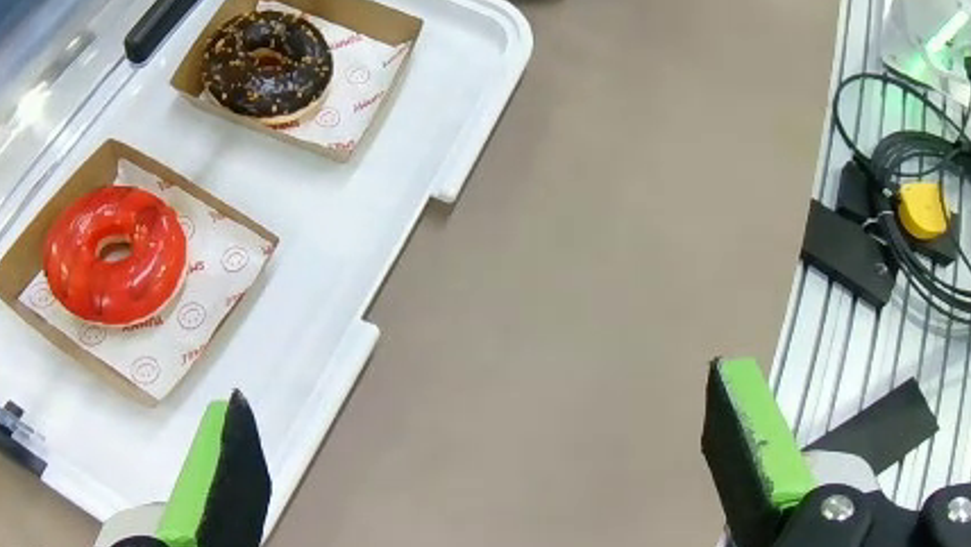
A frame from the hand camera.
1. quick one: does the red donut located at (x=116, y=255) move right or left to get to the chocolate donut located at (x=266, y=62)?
Right.
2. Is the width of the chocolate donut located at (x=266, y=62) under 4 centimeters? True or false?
False.
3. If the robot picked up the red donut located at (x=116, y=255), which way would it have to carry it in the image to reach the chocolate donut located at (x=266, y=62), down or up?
Up.
